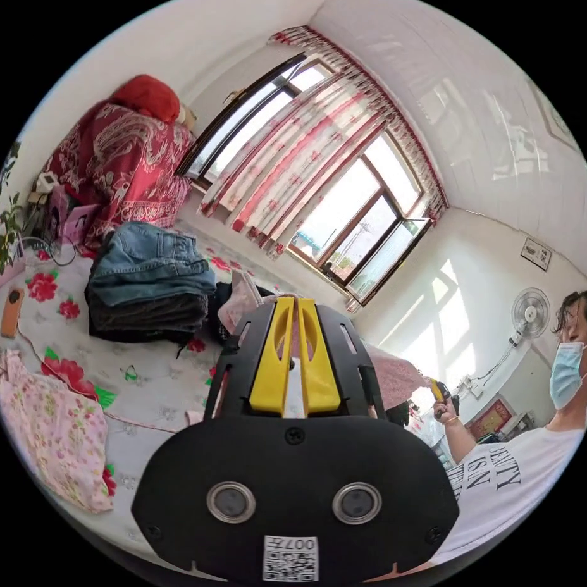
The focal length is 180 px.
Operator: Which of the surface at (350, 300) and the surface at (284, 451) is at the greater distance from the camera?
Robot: surface at (350, 300)
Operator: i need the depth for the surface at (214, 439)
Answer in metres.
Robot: 0.04
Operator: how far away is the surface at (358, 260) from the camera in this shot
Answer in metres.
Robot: 2.97
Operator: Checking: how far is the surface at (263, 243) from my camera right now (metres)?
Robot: 1.92
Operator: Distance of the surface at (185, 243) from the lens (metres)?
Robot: 0.60
